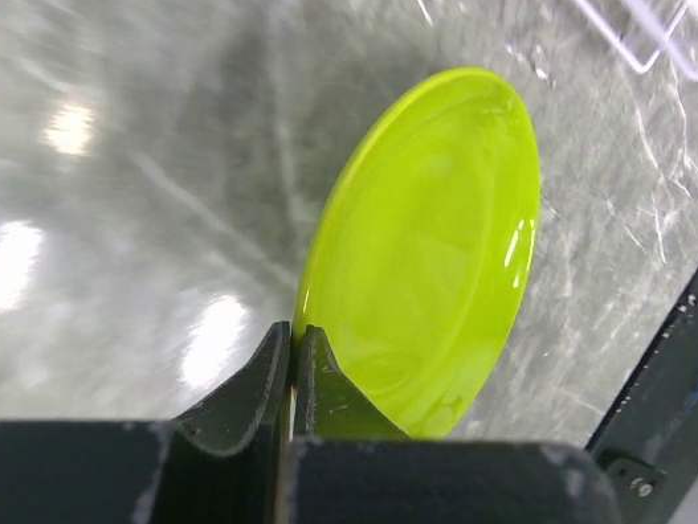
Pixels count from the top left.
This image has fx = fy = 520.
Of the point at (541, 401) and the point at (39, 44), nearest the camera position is the point at (39, 44).
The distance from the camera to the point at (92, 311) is twenty-one centimetres.
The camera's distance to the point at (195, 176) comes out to twenty-one centimetres.
